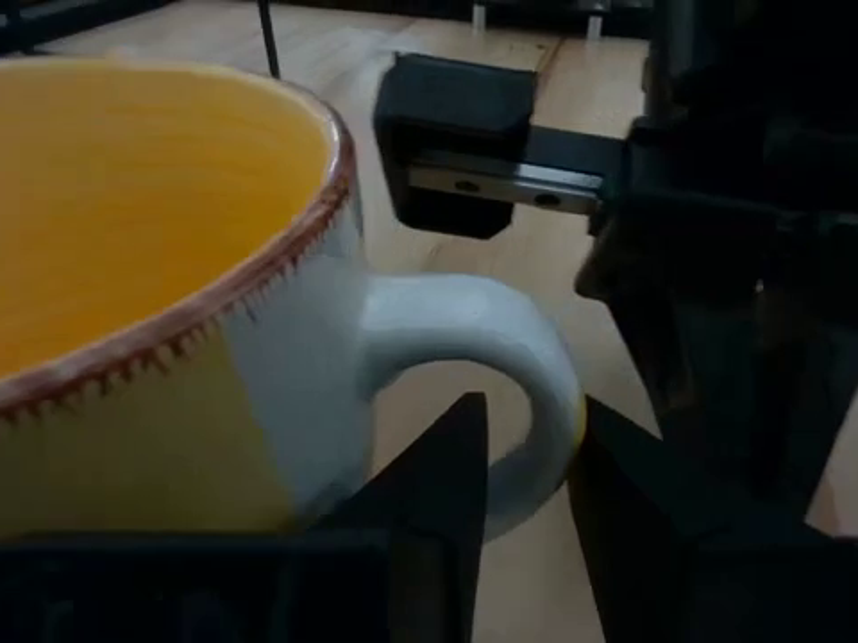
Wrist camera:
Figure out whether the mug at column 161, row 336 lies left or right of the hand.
Left.
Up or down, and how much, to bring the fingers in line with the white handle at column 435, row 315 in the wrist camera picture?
0.030 m up.
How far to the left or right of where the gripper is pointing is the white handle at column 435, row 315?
0.017 m left.
